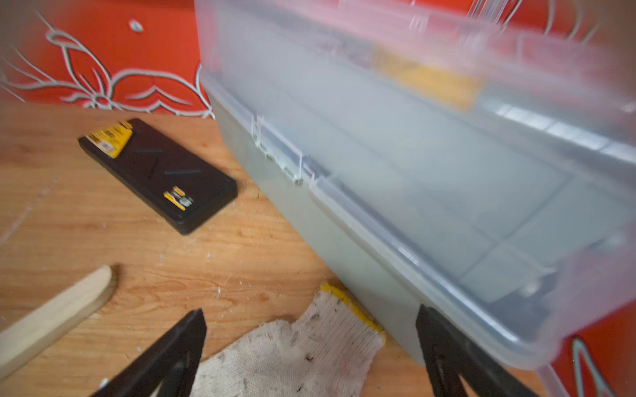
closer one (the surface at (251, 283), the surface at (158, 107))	The surface at (251, 283)
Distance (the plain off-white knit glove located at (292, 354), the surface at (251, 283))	0.08 m
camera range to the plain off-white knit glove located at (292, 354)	0.19 m
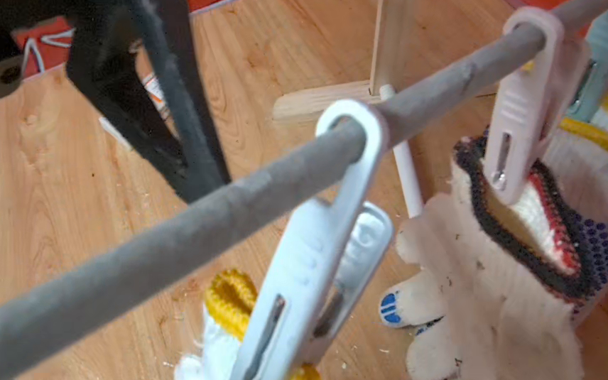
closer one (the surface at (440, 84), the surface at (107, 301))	The surface at (107, 301)
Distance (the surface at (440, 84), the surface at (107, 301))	0.08 m
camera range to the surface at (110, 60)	0.15 m
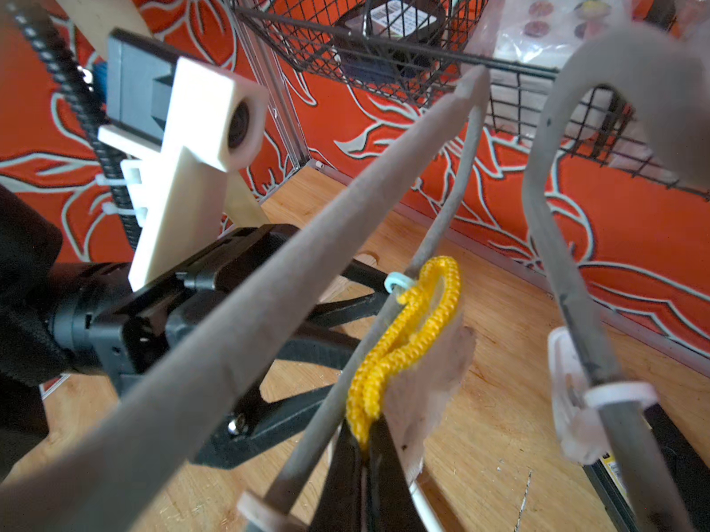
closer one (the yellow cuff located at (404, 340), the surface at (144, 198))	The yellow cuff located at (404, 340)
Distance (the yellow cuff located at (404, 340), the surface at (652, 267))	0.36 m
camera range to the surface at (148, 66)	0.10 m
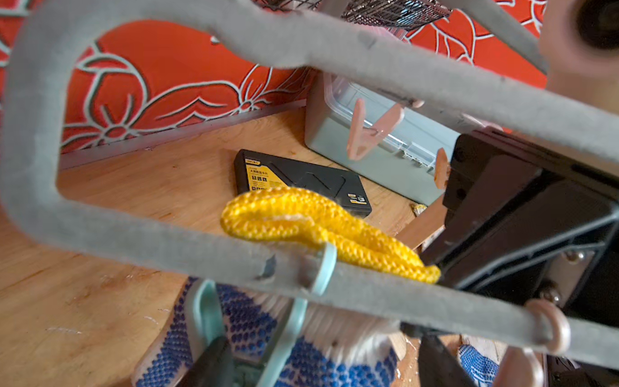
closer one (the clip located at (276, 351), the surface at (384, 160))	The clip located at (276, 351)
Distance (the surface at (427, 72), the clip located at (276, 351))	0.09 m
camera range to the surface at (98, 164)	0.37 m
